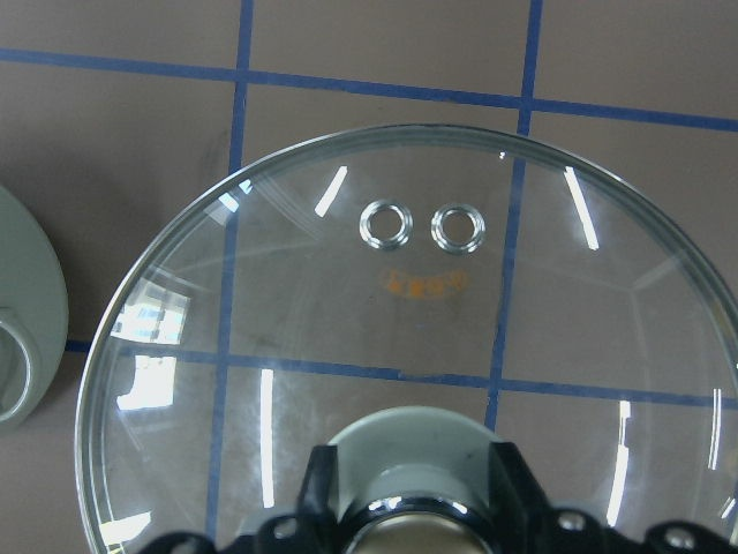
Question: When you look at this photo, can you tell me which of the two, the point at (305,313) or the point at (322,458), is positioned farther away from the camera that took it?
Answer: The point at (305,313) is further.

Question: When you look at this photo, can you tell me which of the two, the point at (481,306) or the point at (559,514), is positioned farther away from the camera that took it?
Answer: The point at (481,306) is further.

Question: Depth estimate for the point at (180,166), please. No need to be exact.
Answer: About 0.44m.

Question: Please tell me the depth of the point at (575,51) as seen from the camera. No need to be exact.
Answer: Estimated at 0.44m.

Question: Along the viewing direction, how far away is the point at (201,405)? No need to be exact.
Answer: Approximately 0.44m.

